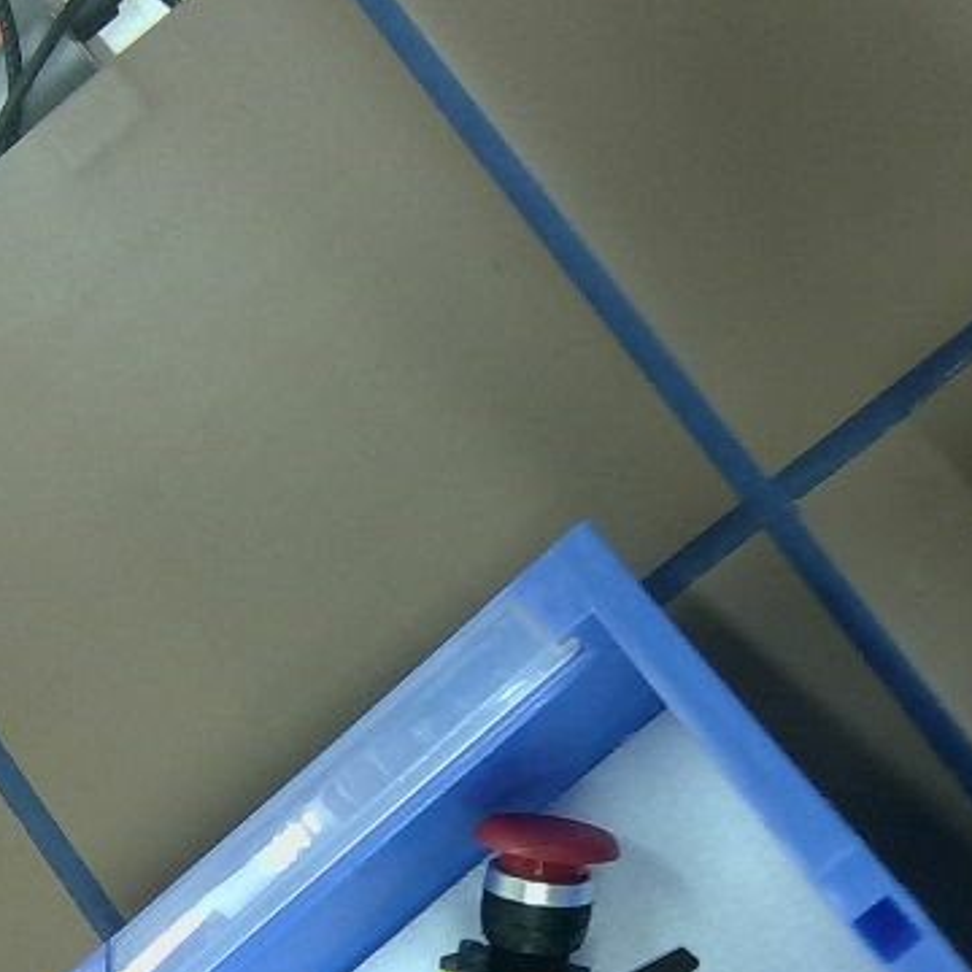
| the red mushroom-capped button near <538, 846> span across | 1.7 cm |
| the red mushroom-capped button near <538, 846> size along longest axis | 3.6 cm |
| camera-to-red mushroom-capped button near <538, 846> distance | 32.5 cm |
